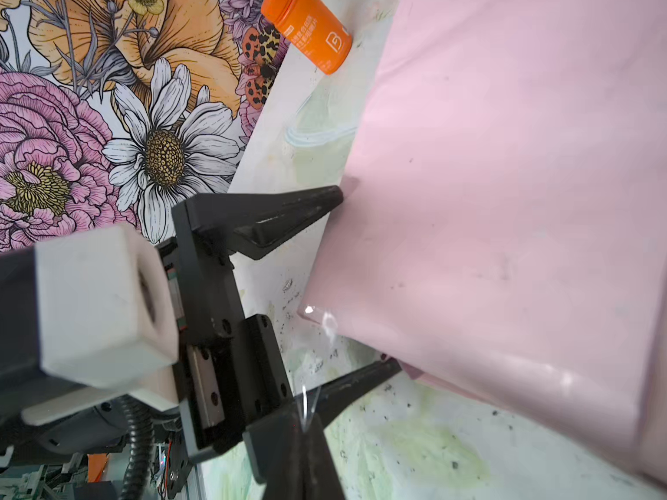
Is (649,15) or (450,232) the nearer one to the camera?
(649,15)

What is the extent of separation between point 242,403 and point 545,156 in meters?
0.152

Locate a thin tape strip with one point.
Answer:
[309, 400]

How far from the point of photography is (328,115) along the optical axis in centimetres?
37.5

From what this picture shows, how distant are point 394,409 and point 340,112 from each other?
303 millimetres

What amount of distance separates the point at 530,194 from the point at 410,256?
0.135 ft

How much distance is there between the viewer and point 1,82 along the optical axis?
426mm

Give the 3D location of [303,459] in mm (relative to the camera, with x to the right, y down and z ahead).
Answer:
(-8, 49, 70)

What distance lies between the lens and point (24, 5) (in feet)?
1.377

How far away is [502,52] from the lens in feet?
0.392

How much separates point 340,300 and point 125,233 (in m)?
0.094

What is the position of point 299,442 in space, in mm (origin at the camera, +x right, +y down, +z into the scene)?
(-9, 48, 76)

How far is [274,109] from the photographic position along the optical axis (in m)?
0.537

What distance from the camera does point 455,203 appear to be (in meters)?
0.112

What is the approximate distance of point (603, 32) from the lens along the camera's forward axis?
0.319 feet

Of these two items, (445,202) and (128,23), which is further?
(128,23)

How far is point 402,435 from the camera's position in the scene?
178mm

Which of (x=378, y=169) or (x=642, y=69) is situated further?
(x=378, y=169)
